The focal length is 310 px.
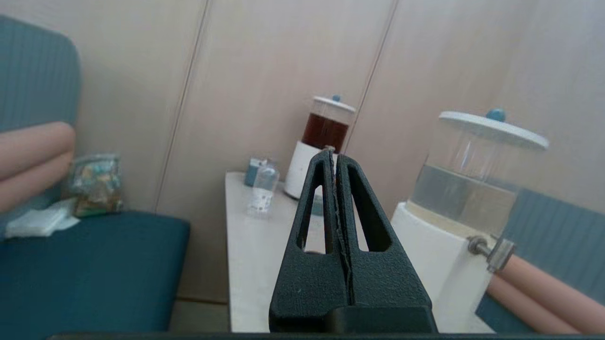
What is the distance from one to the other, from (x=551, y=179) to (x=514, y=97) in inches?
20.81

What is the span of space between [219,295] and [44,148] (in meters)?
1.09

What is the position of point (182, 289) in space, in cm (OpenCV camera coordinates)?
(-63.6, 60.0, 161.8)

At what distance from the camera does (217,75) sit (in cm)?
136.2

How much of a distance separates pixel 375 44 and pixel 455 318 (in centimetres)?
130.8

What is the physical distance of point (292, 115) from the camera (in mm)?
1512

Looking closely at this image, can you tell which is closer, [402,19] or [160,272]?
[160,272]

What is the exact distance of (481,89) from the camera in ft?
5.75

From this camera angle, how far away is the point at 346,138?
1.62 meters

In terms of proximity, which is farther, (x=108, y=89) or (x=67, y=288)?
(x=108, y=89)

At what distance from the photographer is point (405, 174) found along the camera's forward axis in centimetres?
178.6

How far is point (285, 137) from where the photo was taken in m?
1.53

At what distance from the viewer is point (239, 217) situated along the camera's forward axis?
36.91 inches

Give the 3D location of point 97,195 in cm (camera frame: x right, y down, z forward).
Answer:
(-83.4, 8.5, 124.7)

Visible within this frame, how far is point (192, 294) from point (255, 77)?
1171 millimetres

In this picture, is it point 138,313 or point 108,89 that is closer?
point 138,313

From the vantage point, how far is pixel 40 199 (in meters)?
1.12

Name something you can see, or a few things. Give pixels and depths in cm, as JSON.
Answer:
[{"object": "tap", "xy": [493, 252], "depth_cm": 49.8}]
